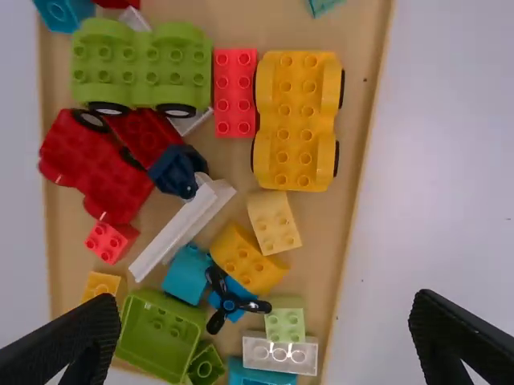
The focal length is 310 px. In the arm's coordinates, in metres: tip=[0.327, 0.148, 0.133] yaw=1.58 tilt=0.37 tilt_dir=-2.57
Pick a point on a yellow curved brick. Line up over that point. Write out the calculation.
Yellow curved brick: at (246, 261)
Where the gripper would land: (305, 209)
Gap right in the picture ≈ -0.044 m
Gap up in the picture ≈ -0.039 m
Picture right, in the arm's axes = (cos(yaw), sin(yaw)) = (cos(1.58), sin(1.58)) = (-0.009, 1.000)
Picture up, in the arm's axes = (-sin(yaw), cos(yaw)) = (-1.000, -0.009)
Move = gap right · picture right + gap up · picture up = -0.044 · (-0.009, 1.000) + (-0.039) · (-1.000, -0.009) = (0.039, -0.044) m
Goal = tip + move = (0.327, 0.148) + (0.039, -0.044) = (0.366, 0.104) m
Distance to move = √(0.039² + (-0.044)²) = 0.059 m
Lined up before moving (within 0.02 m)? 0.059 ≥ 0.02, so no
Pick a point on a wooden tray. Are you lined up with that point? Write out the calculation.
Wooden tray: at (329, 233)
Where the gripper would land: (305, 209)
Gap right in the picture ≈ 0.020 m
Gap up in the picture ≈ -0.019 m
Picture right, in the arm's axes = (cos(yaw), sin(yaw)) = (cos(1.58), sin(1.58)) = (-0.009, 1.000)
Picture up, in the arm's axes = (-sin(yaw), cos(yaw)) = (-1.000, -0.009)
Move = gap right · picture right + gap up · picture up = 0.020 · (-0.009, 1.000) + (-0.019) · (-1.000, -0.009) = (0.019, 0.020) m
Goal = tip + move = (0.327, 0.148) + (0.019, 0.020) = (0.346, 0.168) m
Distance to move = √(0.019² + 0.020²) = 0.028 m
Lined up (within 0.02 m)? 0.028 ≥ 0.02, so no
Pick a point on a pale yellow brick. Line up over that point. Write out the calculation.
Pale yellow brick: at (273, 223)
Where the gripper would land: (305, 209)
Gap right in the picture ≈ -0.022 m
Gap up in the picture ≈ -0.008 m
Picture right, in the arm's axes = (cos(yaw), sin(yaw)) = (cos(1.58), sin(1.58)) = (-0.009, 1.000)
Picture up, in the arm's axes = (-sin(yaw), cos(yaw)) = (-1.000, -0.009)
Move = gap right · picture right + gap up · picture up = -0.022 · (-0.009, 1.000) + (-0.008) · (-1.000, -0.009) = (0.008, -0.022) m
Goal = tip + move = (0.327, 0.148) + (0.008, -0.022) = (0.335, 0.126) m
Distance to move = √(0.008² + (-0.022)²) = 0.023 m
Lined up before moving (within 0.02 m)? 0.023 ≥ 0.02, so no
